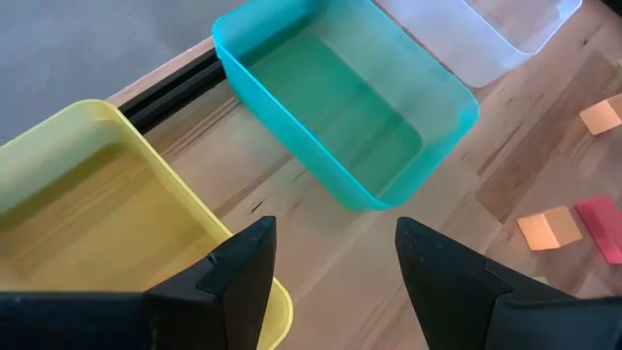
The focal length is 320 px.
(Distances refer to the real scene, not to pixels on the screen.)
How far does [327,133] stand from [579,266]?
26.7cm

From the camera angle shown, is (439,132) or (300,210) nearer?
(300,210)

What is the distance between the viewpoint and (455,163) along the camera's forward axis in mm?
302

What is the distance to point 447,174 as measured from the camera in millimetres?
297

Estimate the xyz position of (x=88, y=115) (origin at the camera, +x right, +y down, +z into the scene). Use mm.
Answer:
(-140, -39, 195)

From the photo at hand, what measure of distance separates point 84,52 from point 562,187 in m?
1.29

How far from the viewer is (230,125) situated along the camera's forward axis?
27.3 centimetres

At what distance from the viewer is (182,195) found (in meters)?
0.23

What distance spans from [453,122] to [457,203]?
75mm

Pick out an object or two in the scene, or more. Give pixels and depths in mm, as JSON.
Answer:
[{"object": "yellow bin", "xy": [87, 203], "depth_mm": 231}]

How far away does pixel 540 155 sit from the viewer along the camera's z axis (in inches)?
12.79

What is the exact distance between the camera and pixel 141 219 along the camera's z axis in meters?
0.23

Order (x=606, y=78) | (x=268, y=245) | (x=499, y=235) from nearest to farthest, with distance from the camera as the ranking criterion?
(x=268, y=245) < (x=499, y=235) < (x=606, y=78)

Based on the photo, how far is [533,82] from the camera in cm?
35.5

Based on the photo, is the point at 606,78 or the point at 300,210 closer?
the point at 300,210

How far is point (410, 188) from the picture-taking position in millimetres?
217

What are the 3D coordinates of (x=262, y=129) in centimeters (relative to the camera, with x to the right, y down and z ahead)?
(-4.4, -4.2, 27.7)

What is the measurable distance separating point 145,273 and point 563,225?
34.0 centimetres
